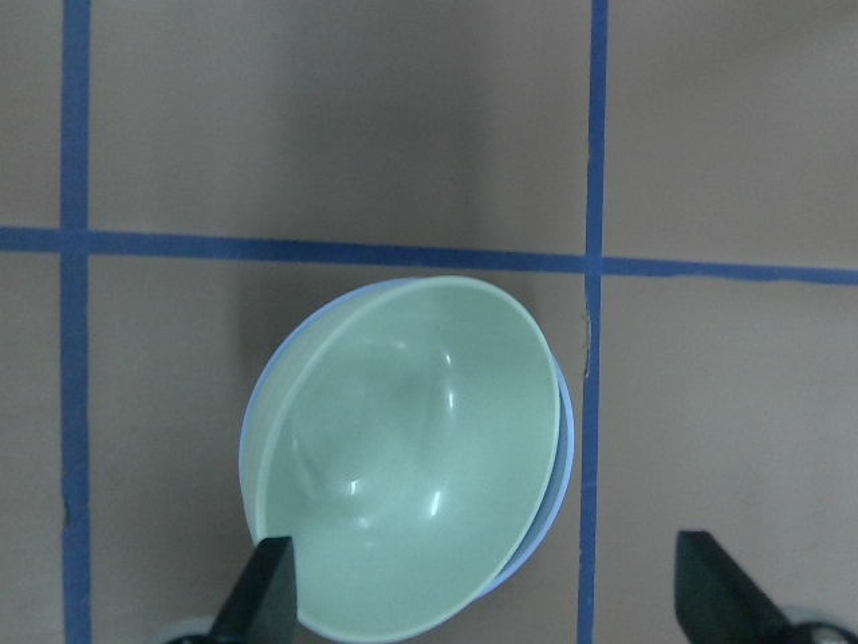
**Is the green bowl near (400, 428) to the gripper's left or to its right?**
Left

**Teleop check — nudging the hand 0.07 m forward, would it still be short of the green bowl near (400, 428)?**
Yes

